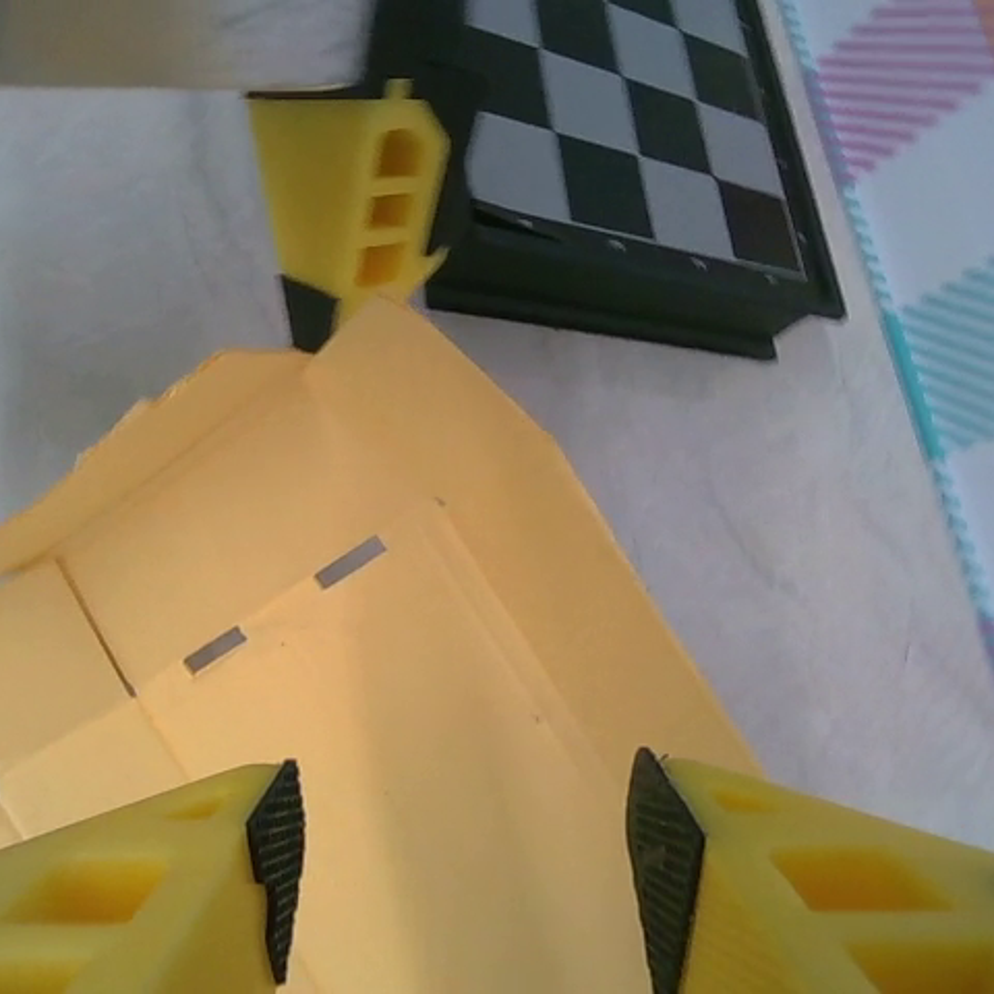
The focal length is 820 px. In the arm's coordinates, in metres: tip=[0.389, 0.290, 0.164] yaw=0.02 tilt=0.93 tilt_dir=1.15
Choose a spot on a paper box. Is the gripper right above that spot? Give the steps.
Paper box: pixel (328, 560)
Going straight down, the gripper lands at: (190, 804)
Gap right in the picture ≈ 0.016 m
Gap up in the picture ≈ 0.055 m
Picture right, in the arm's axes = (cos(yaw), sin(yaw)) = (cos(0.02), sin(0.02)) = (1.000, 0.020)
Picture up, in the arm's axes = (-sin(yaw), cos(yaw)) = (-0.020, 1.000)
Move = gap right × picture right + gap up × picture up = 0.016 × (1.000, 0.020) + 0.055 × (-0.020, 1.000) = (0.015, 0.055) m
Target = tip + move = (0.389, 0.290) + (0.015, 0.055) = (0.404, 0.345) m
Distance to move = √(0.015² + 0.055²) = 0.057 m
Lined up (within 0.02 m)? 0.057 ≥ 0.02, so no
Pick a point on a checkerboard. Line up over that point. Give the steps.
Checkerboard: pixel (622, 133)
Going straight down, the gripper lands at: (190, 804)
Gap right in the picture ≈ 0.132 m
Gap up in the picture ≈ 0.246 m
Picture right, in the arm's axes = (cos(yaw), sin(yaw)) = (cos(0.02), sin(0.02)) = (1.000, 0.020)
Picture up, in the arm's axes = (-sin(yaw), cos(yaw)) = (-0.020, 1.000)
Move = gap right × picture right + gap up × picture up = 0.132 × (1.000, 0.020) + 0.246 × (-0.020, 1.000) = (0.127, 0.249) m
Target = tip + move = (0.389, 0.290) + (0.127, 0.249) = (0.516, 0.539) m
Distance to move = √(0.127² + 0.249²) = 0.280 m
Lined up before the move (within 0.02 m)? 0.280 ≥ 0.02, so no
